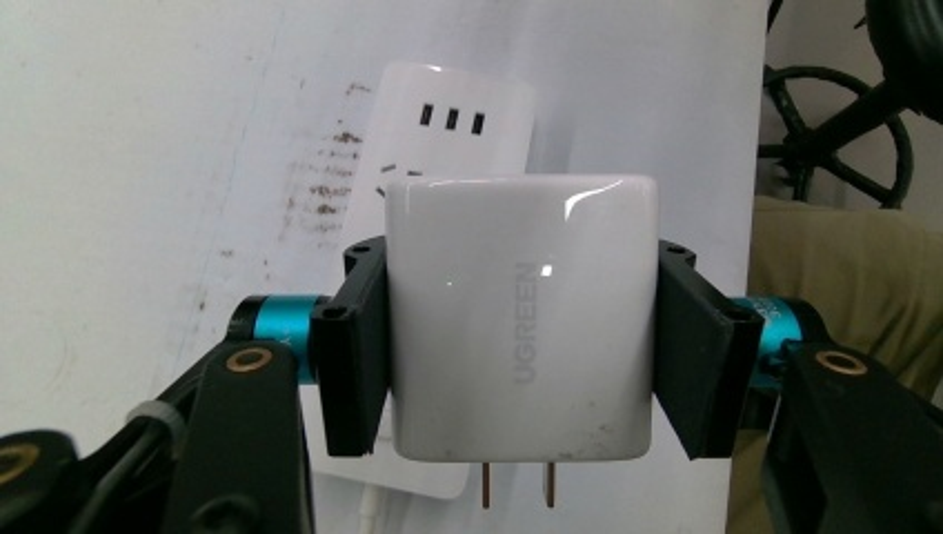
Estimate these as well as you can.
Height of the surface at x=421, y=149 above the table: 2.9 centimeters.
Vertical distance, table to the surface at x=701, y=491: 0.0 centimeters.
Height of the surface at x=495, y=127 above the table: 2.9 centimeters.
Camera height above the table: 26.3 centimeters.
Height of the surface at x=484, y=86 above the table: 2.9 centimeters.
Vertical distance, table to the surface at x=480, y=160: 2.9 centimeters.
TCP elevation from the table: 15.1 centimeters.
